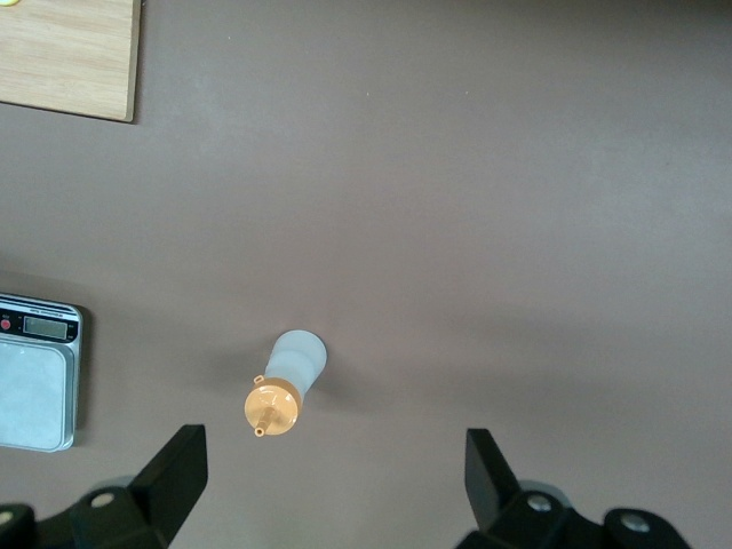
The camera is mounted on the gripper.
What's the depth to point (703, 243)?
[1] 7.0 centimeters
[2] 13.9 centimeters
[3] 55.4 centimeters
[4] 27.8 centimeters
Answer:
[3]
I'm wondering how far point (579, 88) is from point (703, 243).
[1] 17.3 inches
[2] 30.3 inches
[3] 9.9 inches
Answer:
[3]
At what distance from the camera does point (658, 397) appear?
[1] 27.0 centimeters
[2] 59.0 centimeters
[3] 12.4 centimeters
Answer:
[2]
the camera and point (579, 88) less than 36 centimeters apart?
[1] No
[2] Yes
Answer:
[1]
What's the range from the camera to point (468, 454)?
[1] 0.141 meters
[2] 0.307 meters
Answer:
[1]
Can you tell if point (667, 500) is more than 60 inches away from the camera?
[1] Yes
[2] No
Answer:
[2]
